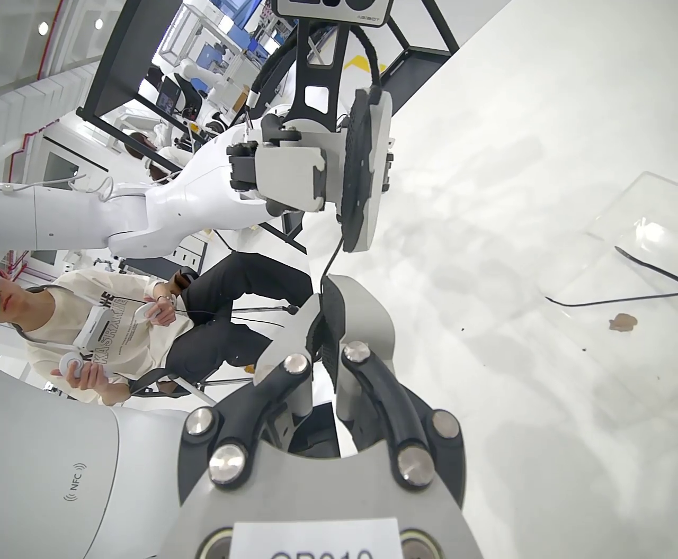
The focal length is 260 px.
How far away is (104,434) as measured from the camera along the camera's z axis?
0.286 m

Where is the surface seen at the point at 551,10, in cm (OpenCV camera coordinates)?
(26.6, -30.6, 26.1)

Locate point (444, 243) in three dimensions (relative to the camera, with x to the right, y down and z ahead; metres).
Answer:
(0.115, -0.024, 0.257)

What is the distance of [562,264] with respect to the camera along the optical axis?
17.7cm

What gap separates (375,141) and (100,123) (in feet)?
2.512

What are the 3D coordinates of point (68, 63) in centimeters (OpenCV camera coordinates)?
(-303.4, -236.4, 261.5)

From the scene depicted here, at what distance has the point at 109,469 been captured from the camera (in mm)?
260

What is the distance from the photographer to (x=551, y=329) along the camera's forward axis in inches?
6.60

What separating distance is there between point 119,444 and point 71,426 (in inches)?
2.22

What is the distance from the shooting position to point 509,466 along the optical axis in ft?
0.502

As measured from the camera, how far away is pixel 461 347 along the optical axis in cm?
20.6

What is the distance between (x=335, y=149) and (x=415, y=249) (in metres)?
0.169

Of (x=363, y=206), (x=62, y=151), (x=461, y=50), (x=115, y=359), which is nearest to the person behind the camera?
(x=363, y=206)

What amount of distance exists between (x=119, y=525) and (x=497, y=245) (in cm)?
47.8

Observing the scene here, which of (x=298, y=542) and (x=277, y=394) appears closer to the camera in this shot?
(x=298, y=542)

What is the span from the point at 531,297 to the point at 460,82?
0.999 feet

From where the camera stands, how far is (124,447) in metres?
0.288

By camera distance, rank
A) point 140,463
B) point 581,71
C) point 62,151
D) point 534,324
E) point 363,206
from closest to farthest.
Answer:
point 363,206
point 534,324
point 581,71
point 140,463
point 62,151

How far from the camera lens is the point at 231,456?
2.10 inches

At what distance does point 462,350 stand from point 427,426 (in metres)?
0.164

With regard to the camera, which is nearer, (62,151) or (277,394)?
(277,394)

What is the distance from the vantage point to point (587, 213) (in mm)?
176

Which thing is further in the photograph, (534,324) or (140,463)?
(140,463)
